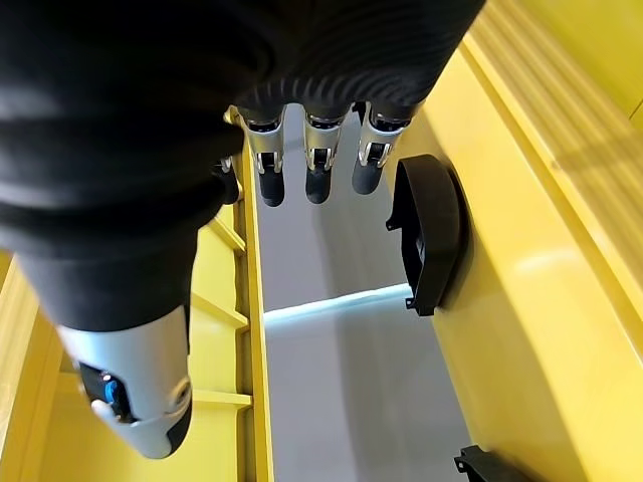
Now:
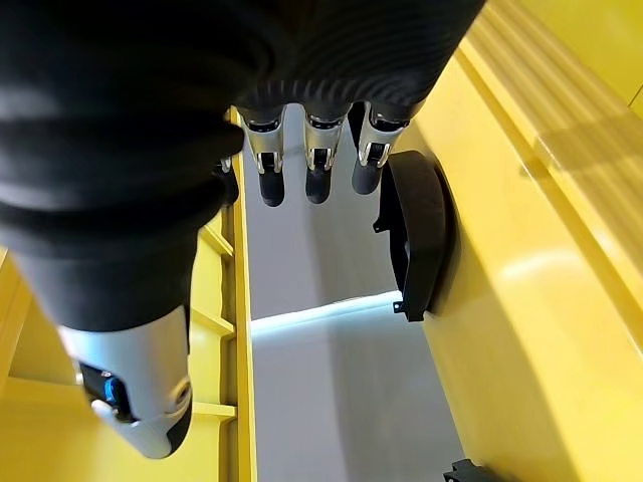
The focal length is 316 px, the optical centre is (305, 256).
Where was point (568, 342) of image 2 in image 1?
[575, 343]
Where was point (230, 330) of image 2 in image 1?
[244, 323]
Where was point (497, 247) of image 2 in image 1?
[510, 252]
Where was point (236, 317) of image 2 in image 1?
[250, 310]
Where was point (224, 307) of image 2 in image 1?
[238, 300]
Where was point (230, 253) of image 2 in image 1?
[242, 248]
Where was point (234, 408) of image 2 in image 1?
[250, 397]
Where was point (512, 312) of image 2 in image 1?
[523, 312]
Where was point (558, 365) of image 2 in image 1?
[565, 362]
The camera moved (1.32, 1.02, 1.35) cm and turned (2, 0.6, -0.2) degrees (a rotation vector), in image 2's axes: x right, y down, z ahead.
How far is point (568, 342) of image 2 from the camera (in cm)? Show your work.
Same point in image 1: (575, 343)
Lens distortion: small
Without the rotation = (575, 343) rotated by (-2, -0.6, 0.2) degrees = (572, 355)
Shift in y = 355 - 342 = 13 px
Pixels from centre = 355 - 256 = 99 px
Depth = (focal length * move down - pixels from centre * move ahead) / shift = (316 * 1.02 - 99 * 1.35) / 13 = (322.32 - 133.65) / 13 = 188.67 / 13 = 14.5 cm
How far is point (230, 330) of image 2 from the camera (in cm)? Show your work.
Same point in image 1: (244, 323)
Lens distortion: small
Without the rotation = (244, 323) rotated by (-2, -0.6, 0.2) degrees = (240, 335)
Shift in x = 240 - 230 = 10 px
Pixels from centre = 240 - 305 = -65 px
Depth = (focal length * move right - pixels from centre * move ahead) / shift = (316 * 1.32 - (-65) * 1.35) / 10 = (417.12 - (-87.75)) / 10 = 504.87 / 10 = 50.5 cm
